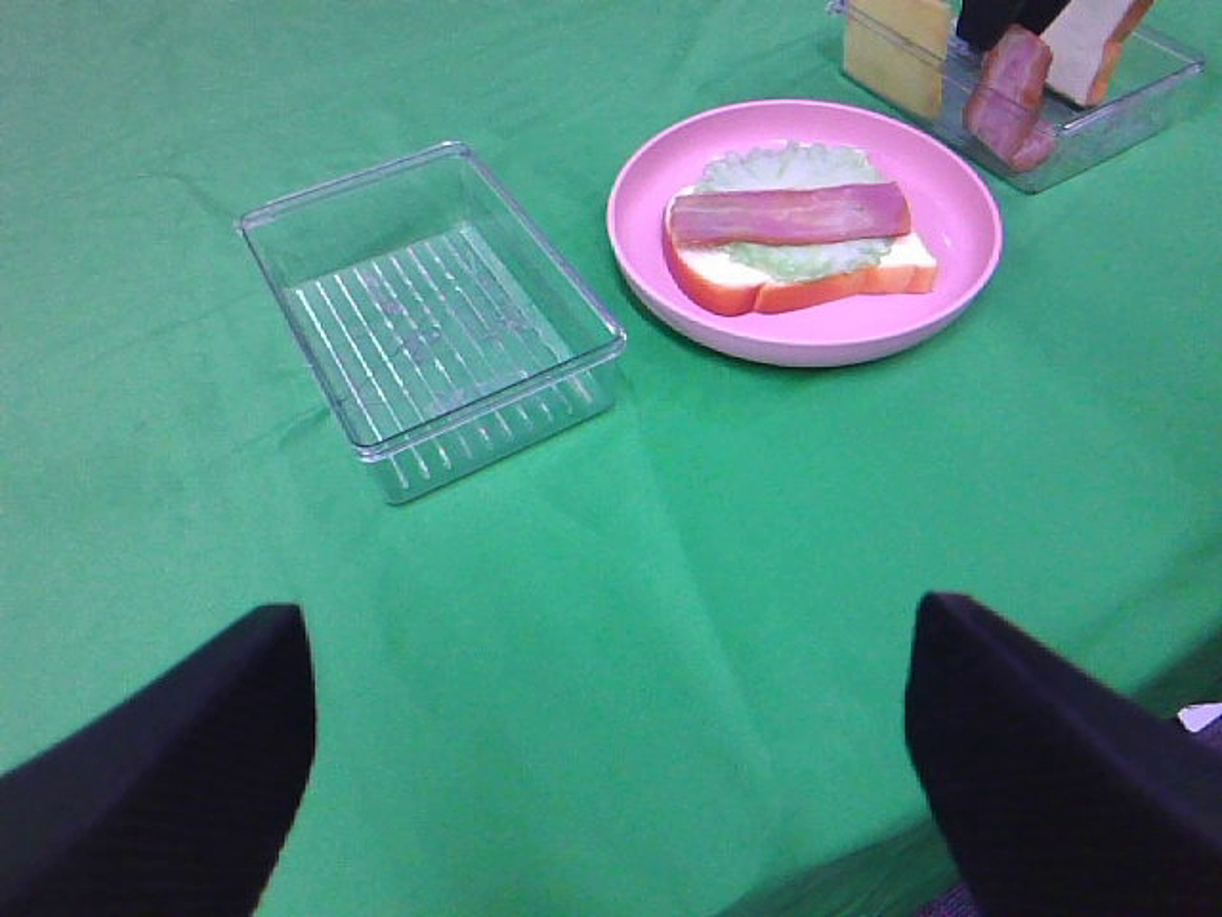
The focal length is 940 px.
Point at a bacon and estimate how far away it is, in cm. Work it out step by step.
Position in the image: (846, 211)
Edge pixels: (670, 223), (907, 210)
Apparent span = √((907 − 670)² + (223 − 210)²) = 237 px
True span ≈ 12.7 cm
Distance from the camera = focal length × true span ÷ apparent span = 940 × 12.7 ÷ 237 = 50.4 cm
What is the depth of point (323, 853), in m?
0.338
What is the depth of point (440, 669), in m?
0.382
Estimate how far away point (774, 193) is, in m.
0.527
